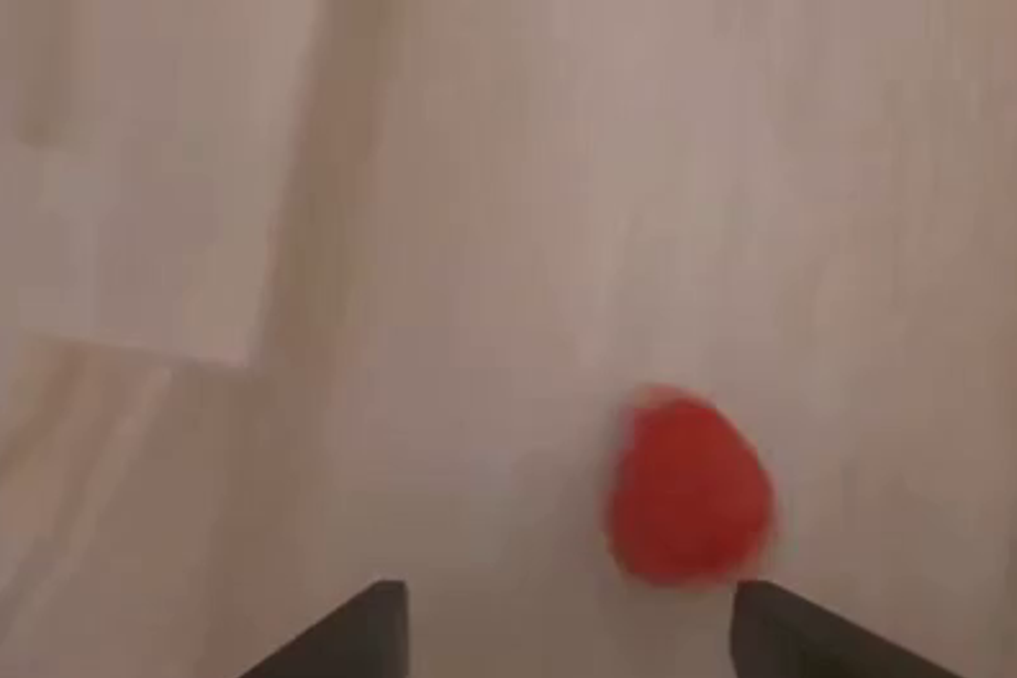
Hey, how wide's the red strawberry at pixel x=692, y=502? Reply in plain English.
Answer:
The red strawberry at pixel x=692, y=502 has a width of 2.3 cm.
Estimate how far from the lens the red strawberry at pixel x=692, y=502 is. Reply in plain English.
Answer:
The distance between the lens and the red strawberry at pixel x=692, y=502 is 11.4 cm.
